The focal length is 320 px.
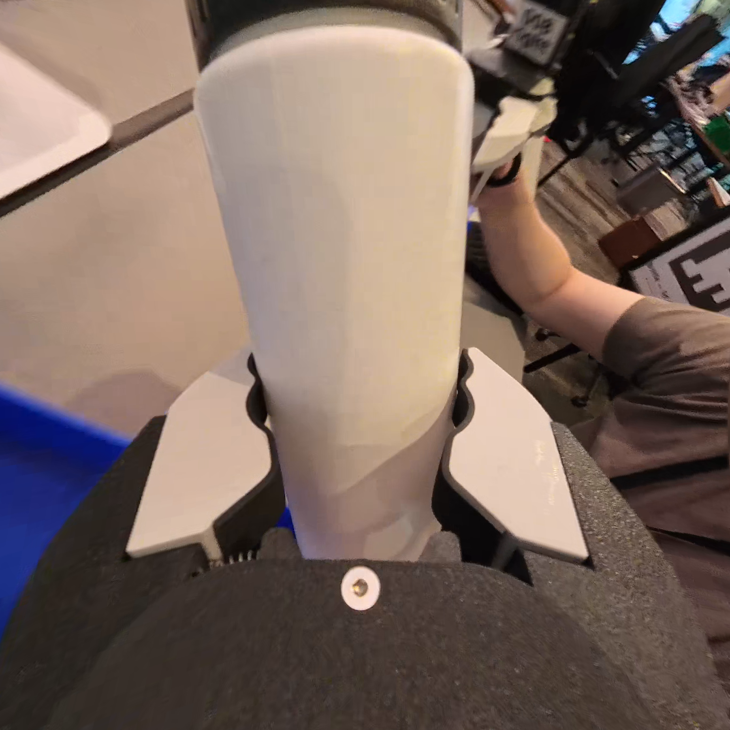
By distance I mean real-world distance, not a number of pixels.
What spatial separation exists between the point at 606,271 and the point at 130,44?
323.0 cm

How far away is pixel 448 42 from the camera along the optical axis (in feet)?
0.22

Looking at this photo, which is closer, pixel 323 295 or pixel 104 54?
pixel 323 295

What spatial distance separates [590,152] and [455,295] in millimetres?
4930

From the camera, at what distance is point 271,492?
2.79 inches

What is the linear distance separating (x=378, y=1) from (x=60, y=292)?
324mm

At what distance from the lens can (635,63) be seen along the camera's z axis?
1.58 metres

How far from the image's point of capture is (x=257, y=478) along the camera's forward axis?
0.07 meters

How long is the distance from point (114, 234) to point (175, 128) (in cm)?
17.0

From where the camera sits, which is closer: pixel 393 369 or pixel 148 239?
pixel 393 369

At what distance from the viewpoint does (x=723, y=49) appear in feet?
12.14

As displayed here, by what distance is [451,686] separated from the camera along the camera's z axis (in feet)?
0.13

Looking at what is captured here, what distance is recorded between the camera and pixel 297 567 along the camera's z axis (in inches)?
2.03

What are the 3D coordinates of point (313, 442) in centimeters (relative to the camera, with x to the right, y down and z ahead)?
(-1.6, 2.4, 9.6)

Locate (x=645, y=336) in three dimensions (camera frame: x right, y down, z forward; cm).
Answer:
(36.3, -3.6, 41.5)

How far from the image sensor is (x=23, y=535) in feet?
0.67

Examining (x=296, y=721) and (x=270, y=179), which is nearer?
(x=296, y=721)

